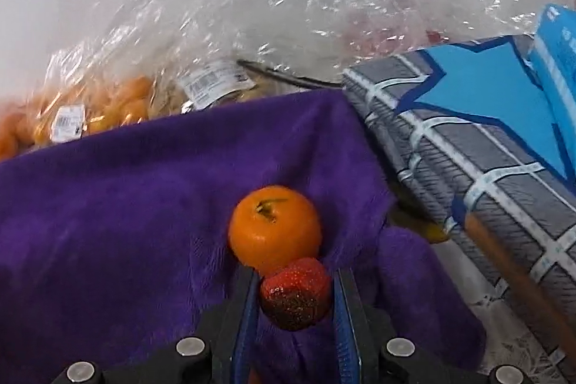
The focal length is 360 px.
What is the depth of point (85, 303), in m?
0.17
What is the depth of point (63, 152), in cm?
24.5
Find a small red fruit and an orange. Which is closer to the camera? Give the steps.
Small red fruit: at (295, 294), depth: about 10.3 cm
Orange: at (273, 226), depth: about 15.1 cm
Compare the depths: 10.3 < 15.1
Closer to the camera: small red fruit
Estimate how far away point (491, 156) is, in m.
0.15
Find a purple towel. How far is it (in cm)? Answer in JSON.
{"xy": [100, 239], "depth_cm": 20.5}
